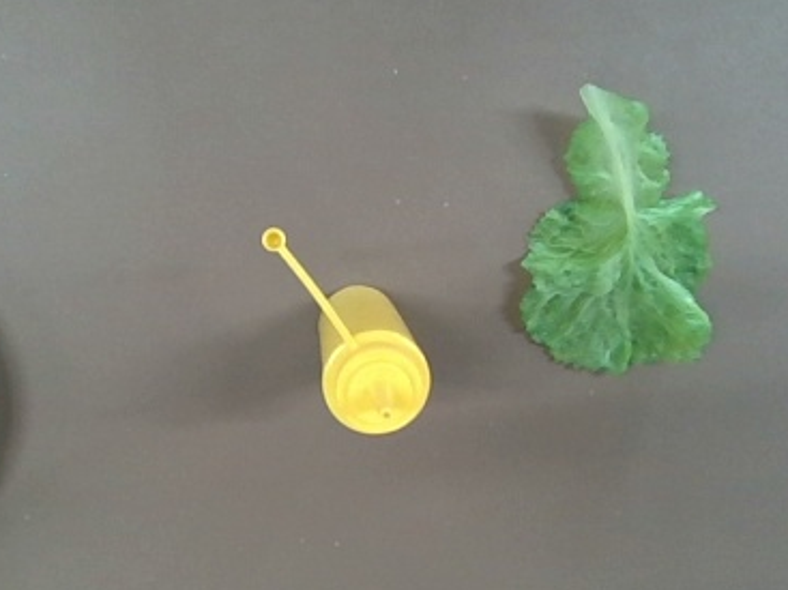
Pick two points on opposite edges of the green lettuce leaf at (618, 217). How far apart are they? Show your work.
Real size ≈ 16.0 cm
Opposite edges: (613, 372), (622, 98)
Size in the image = sqrt((622 - 613)^2 + (372 - 98)^2) = 274 px
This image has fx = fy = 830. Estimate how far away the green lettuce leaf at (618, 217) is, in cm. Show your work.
Depth = focal length * real size / size in the image = 830 * 16.0 / 274 = 48.5 cm
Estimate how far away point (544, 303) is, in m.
0.49
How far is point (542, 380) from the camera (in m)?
0.51
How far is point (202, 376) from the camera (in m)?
0.51
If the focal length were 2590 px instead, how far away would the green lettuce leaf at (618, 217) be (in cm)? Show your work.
Depth = focal length * real size / size in the image = 2590 * 16.0 / 274 = 151.2 cm
